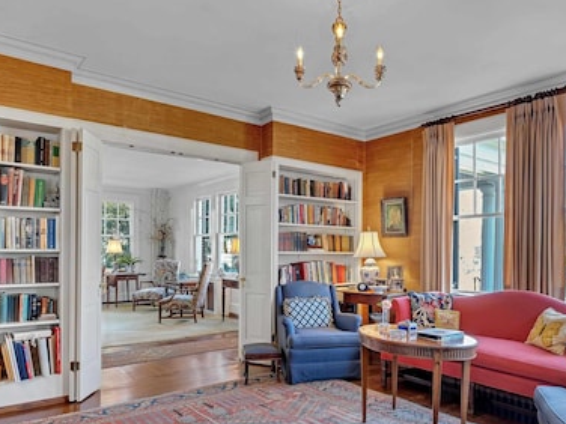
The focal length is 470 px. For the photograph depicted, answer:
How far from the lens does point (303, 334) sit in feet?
14.6

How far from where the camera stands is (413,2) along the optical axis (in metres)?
3.10

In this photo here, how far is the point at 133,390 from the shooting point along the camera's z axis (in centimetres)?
426

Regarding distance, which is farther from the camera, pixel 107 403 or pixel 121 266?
pixel 121 266

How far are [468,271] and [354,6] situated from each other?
3342mm

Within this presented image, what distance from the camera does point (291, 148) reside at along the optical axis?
565 centimetres

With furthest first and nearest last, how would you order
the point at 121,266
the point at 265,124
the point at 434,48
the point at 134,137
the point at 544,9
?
1. the point at 121,266
2. the point at 265,124
3. the point at 134,137
4. the point at 434,48
5. the point at 544,9

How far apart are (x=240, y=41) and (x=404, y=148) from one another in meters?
2.86

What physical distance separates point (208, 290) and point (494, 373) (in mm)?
6687

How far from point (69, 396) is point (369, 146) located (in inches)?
178

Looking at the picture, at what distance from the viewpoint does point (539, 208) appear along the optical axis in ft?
13.8

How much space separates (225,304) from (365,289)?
13.2 ft

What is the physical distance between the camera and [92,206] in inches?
167

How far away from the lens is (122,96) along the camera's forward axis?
474 centimetres

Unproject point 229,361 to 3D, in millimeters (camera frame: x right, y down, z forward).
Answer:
(-595, 1708, 5305)

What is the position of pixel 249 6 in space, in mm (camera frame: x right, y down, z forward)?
(-219, -1389, 3247)

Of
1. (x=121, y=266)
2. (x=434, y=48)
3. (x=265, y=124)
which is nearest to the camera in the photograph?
(x=434, y=48)

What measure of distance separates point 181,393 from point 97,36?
3001mm

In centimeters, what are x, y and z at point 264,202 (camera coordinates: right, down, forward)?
(-20, -11, 536)

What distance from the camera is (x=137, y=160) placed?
794 centimetres

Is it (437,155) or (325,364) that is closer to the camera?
(325,364)

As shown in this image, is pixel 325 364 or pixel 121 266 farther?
pixel 121 266

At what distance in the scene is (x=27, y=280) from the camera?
4.00m
